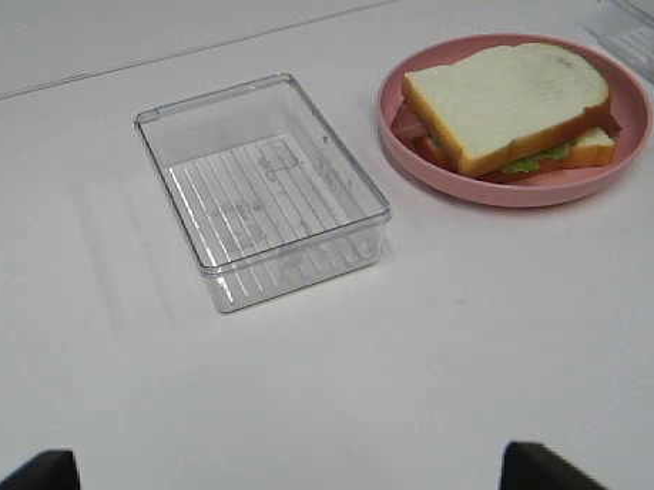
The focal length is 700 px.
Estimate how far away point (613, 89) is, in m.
0.579
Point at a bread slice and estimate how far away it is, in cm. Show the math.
Pixel: (509, 103)
Opposite edges: (430, 129), (592, 65)
Size in the image = √((592 - 430)² + (129 - 65)²) = 174 px
Real size ≈ 14.0 cm
Depth = focal length × real size / size in the image = 700 × 14.0 / 174 = 56.3 cm
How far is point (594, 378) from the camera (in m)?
0.424
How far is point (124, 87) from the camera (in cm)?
66.5
